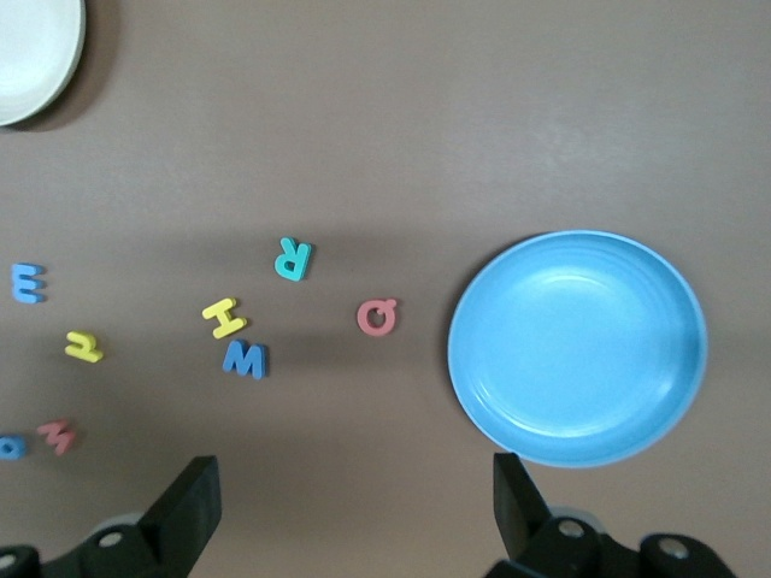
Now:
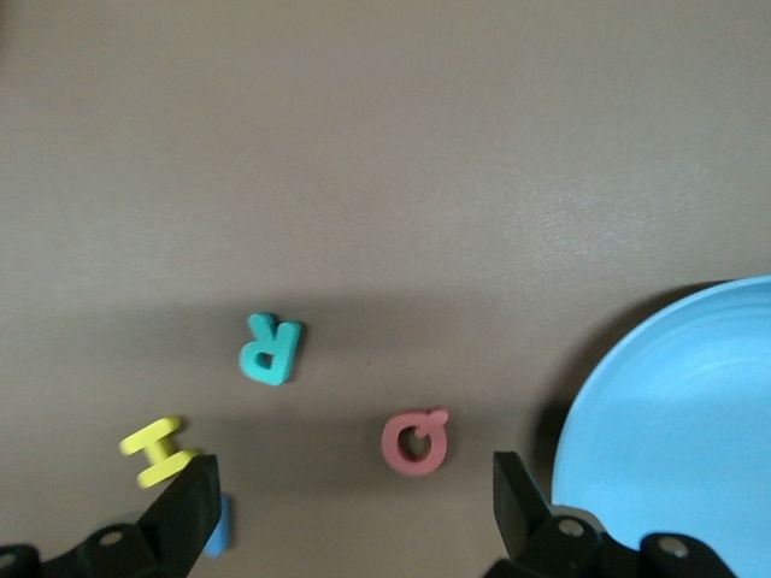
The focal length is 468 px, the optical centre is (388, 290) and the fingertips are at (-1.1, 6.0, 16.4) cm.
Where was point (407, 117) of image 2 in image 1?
[381, 115]
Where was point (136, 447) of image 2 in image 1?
[212, 314]
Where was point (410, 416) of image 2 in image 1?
[375, 302]
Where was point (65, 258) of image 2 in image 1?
[163, 197]
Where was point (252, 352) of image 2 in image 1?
[282, 260]
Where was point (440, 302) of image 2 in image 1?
[395, 235]
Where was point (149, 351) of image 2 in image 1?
[218, 257]
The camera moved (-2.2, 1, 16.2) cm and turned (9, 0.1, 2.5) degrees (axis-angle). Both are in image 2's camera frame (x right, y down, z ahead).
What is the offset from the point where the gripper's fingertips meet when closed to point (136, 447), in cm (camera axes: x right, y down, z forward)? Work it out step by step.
Same point in image 1: (212, 314)
Lens distortion: small
Corrected for the turn = (212, 314) rotated by (-9, -0.1, -2.5) degrees = (210, 397)
Disparity in x = 210 - 136 = 74 px
Pixels from centre = 210 - 388 = -178 px
Depth = (focal length * move right - pixels from centre * move ahead) / disparity = (468 * (-2.2) - (-178) * 16.2) / 74 = (-1029.6 - (-2883.6)) / 74 = 1854 / 74 = 25.1 cm
Right of the camera: about -13.7 cm
Down from the camera: about 8.5 cm
Offset = (right, down, depth) - fingertips = (-13.7, 8.5, 25.1) - (-1.1, 6.0, 16.4) = (-12.6, 2.5, 8.7) cm
Between the fingers? no
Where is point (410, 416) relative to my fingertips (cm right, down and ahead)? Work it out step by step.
Same point in image 1: (375, 302)
Lens distortion: small
Corrected for the turn = (375, 302) rotated by (-9, -0.1, -2.5) degrees = (376, 377)
Disparity in y = 377 - 416 = -39 px
Pixels from centre = 377 - 290 = 87 px
Depth = (focal length * move down - pixels from centre * move ahead) / disparity = (468 * 1 - 87 * 16.2) / (-39) = (468 - 1409.4) / (-39) = -941.4 / (-39) = 24.1 cm
Right of the camera = (x - centre x) * depth / focal length = (410 - 388) * 24.1 / 468 = 1.1 cm
Down from the camera = (y - centre y) * depth / focal length = (416 - 290) * 24.1 / 468 = 6.5 cm
Offset = (right, down, depth) - fingertips = (1.1, 6.5, 24.1) - (-1.1, 6.0, 16.4) = (2.2, 0.5, 7.7) cm
Between the fingers? no
